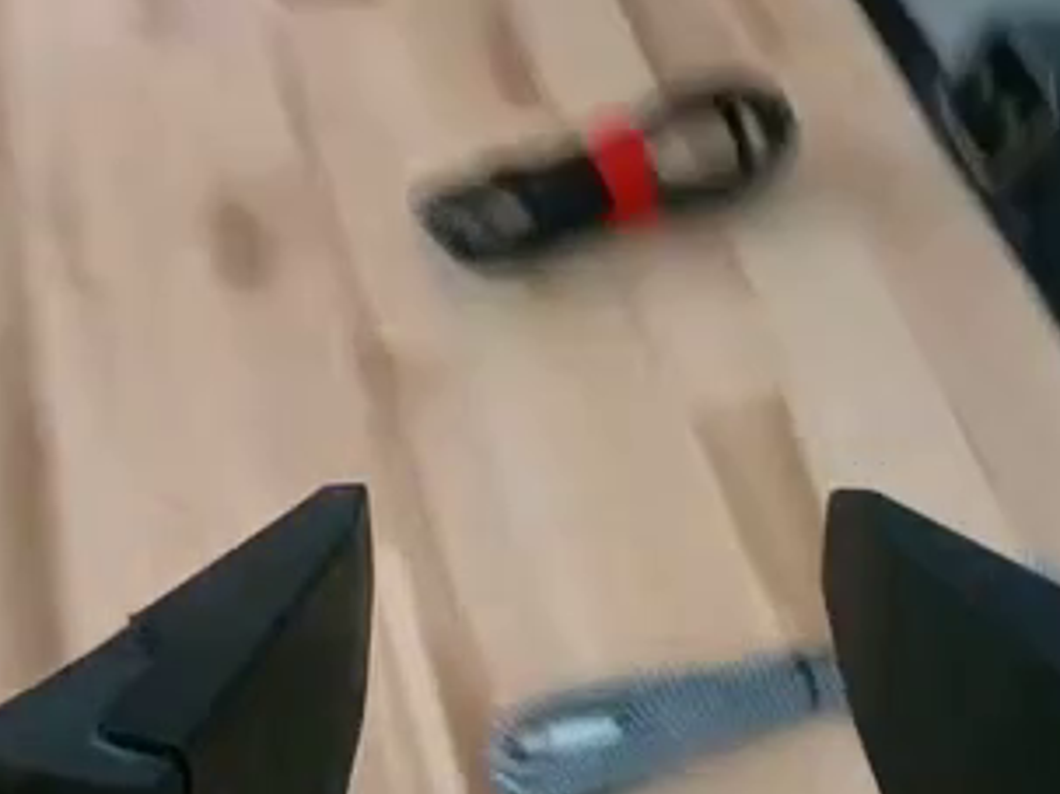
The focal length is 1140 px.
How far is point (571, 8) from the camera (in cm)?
42.8
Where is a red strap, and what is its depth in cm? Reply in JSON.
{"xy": [624, 148], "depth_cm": 35.6}
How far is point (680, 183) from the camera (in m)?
0.372
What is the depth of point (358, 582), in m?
0.097
